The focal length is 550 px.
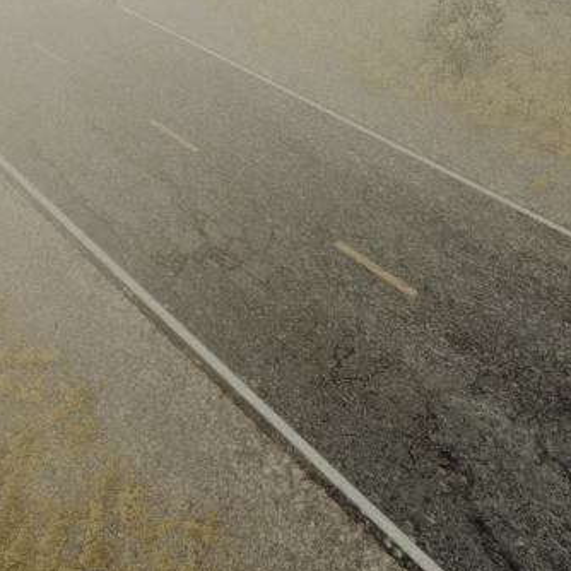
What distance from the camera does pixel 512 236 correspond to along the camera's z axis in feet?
38.4

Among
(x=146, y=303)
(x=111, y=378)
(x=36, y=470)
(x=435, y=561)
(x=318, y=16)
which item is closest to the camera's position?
(x=435, y=561)

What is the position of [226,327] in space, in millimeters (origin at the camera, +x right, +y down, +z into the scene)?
(-1109, 755, 11492)

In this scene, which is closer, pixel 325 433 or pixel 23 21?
pixel 325 433

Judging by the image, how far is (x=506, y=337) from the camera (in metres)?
10.2

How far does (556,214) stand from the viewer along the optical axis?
12143 millimetres

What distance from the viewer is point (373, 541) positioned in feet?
29.4

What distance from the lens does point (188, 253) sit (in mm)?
12782

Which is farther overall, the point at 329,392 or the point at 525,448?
the point at 329,392

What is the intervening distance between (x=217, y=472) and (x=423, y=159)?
8715mm

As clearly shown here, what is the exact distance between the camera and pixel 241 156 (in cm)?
1451

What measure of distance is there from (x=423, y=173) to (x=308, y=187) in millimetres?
2931

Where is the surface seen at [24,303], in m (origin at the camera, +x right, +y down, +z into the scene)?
(-5.57, 0.26, 12.94)

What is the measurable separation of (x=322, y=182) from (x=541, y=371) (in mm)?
6747

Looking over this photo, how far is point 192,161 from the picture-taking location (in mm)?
14656

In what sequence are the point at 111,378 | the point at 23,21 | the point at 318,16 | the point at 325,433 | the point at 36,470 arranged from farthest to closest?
the point at 23,21 > the point at 318,16 > the point at 111,378 > the point at 36,470 > the point at 325,433

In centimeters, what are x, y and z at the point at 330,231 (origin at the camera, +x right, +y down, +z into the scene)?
(109, -130, 1248)

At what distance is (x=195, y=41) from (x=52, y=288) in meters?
10.6

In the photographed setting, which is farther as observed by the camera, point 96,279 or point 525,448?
point 96,279

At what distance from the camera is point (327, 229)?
493 inches

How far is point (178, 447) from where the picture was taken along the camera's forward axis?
10.4 m

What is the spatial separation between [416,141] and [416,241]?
3925mm

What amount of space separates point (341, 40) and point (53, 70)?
966 cm
